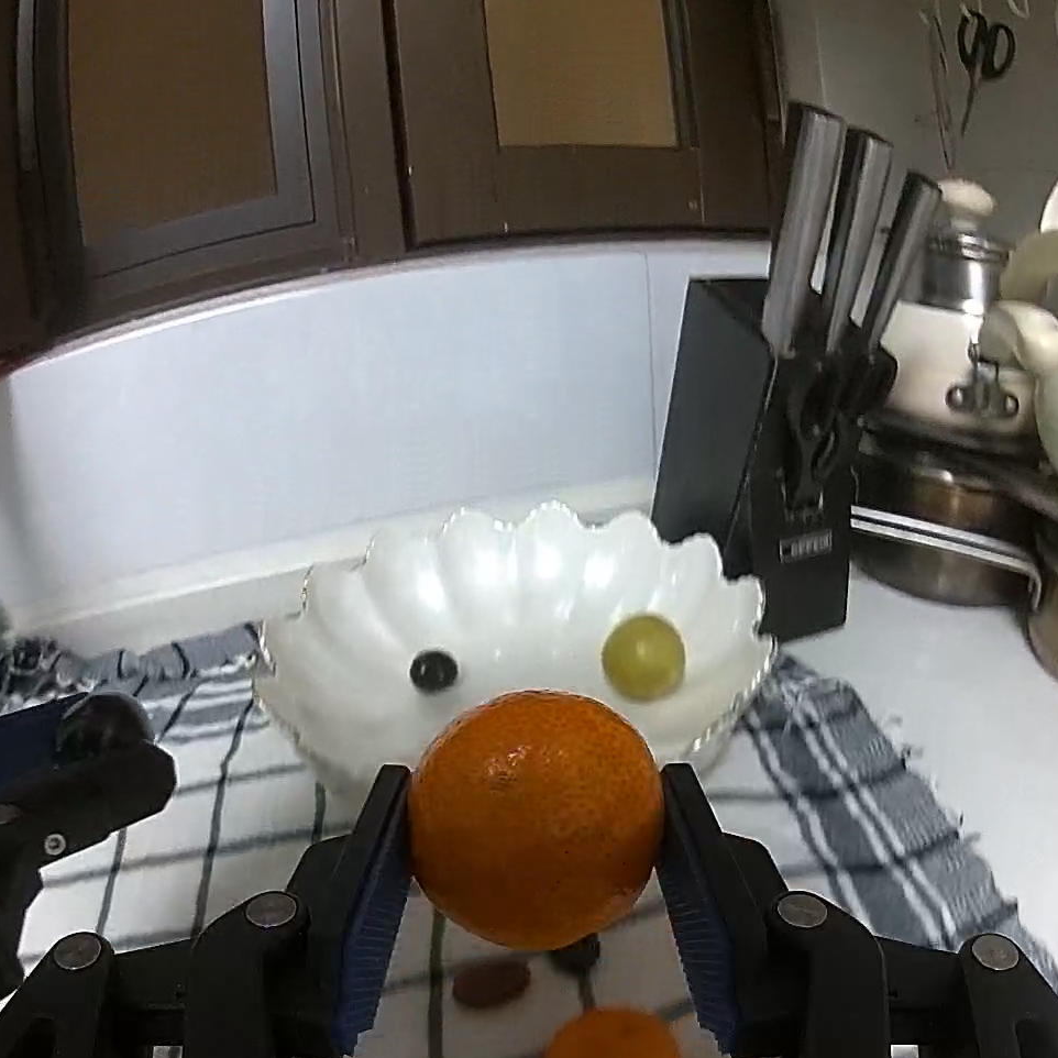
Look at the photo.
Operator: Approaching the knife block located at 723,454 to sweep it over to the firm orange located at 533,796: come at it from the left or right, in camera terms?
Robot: Right.
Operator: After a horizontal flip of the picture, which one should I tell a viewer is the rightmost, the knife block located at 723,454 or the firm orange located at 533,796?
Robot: The firm orange.
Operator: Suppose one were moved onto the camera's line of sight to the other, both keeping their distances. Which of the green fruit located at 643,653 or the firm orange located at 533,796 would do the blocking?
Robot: The firm orange.
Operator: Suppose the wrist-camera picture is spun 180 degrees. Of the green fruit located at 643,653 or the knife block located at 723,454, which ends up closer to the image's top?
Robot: The green fruit.
